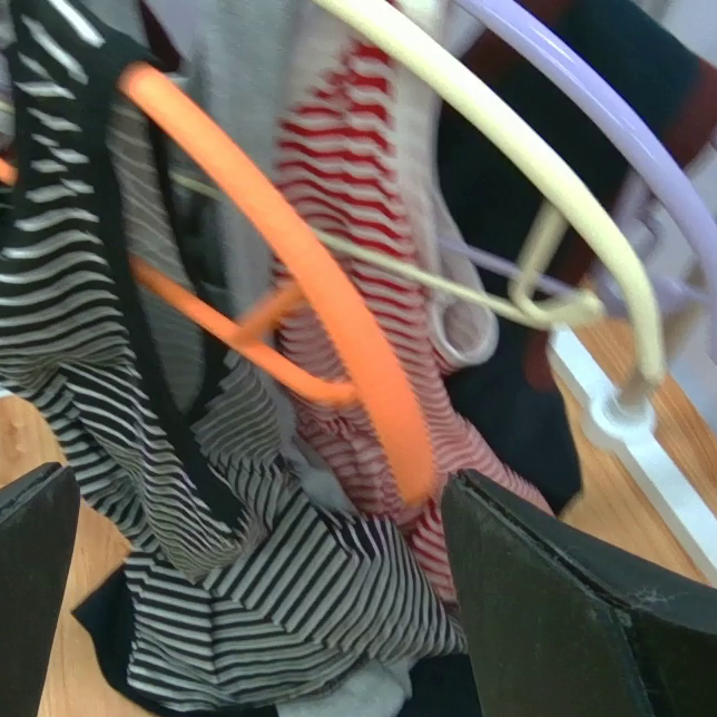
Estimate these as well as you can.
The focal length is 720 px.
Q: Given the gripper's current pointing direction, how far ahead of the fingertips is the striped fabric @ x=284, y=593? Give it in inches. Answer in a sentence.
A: Projected onto the approach axis, the distance from the fingertips to the striped fabric @ x=284, y=593 comes to 4.1 in.
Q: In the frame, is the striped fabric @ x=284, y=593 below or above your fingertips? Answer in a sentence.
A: In the frame, the striped fabric @ x=284, y=593 is below the fingertips.
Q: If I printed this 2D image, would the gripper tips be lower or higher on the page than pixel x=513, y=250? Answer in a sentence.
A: In the 2D image, the gripper tips appear lower than pixel x=513, y=250.
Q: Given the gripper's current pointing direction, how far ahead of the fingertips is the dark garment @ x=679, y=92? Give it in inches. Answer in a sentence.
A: Projected onto the approach axis, the distance from the fingertips to the dark garment @ x=679, y=92 comes to 5.3 in.
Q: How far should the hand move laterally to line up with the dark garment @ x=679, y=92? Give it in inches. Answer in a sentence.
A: Laterally, the dark garment @ x=679, y=92 lies away from the gripper tips by 5.1 in right.
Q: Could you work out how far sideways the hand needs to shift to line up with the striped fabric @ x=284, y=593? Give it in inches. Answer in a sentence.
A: Laterally, the striped fabric @ x=284, y=593 lies away from the gripper tips by 0.5 in right.
